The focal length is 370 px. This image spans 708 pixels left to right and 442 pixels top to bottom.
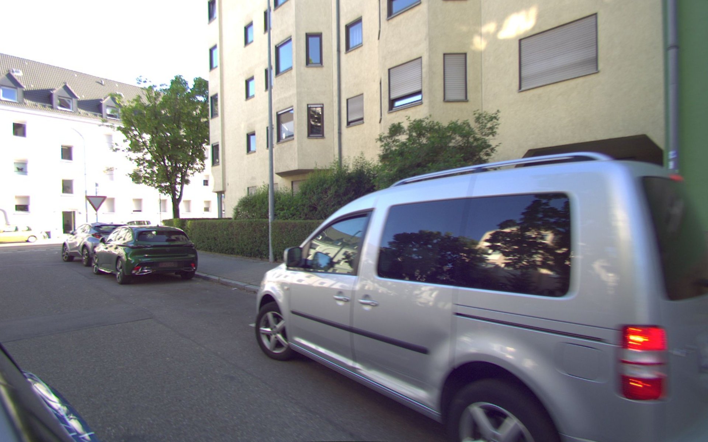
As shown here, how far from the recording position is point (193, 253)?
31.3 feet

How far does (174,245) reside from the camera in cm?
921

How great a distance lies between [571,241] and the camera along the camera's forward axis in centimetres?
185

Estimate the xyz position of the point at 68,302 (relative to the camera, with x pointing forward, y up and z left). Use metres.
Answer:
(7.09, -1.55, 5.39)

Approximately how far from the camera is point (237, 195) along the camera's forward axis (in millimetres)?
19826

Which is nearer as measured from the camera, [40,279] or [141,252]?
[141,252]

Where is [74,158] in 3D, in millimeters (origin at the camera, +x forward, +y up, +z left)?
(33980, 5488, 25301)

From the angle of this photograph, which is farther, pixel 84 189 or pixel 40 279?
pixel 84 189

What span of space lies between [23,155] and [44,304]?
33099mm

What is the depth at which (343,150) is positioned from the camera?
13924 mm

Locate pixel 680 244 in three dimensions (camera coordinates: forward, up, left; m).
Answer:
(1.45, -0.09, -1.31)

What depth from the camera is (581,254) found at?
181 centimetres

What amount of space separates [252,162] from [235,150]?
1965 mm

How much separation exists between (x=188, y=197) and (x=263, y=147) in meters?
27.9

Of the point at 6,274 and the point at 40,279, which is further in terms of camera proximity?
the point at 6,274

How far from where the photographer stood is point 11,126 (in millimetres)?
30343

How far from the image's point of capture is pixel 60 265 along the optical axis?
13.7 metres

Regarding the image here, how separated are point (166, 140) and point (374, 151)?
14.5 m

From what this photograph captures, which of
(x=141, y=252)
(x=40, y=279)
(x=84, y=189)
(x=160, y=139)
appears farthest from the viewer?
(x=84, y=189)

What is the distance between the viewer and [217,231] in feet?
47.1

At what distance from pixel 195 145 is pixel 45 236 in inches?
782

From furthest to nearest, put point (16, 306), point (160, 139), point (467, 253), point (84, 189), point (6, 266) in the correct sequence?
point (84, 189)
point (160, 139)
point (6, 266)
point (16, 306)
point (467, 253)

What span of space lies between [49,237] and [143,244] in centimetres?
3170
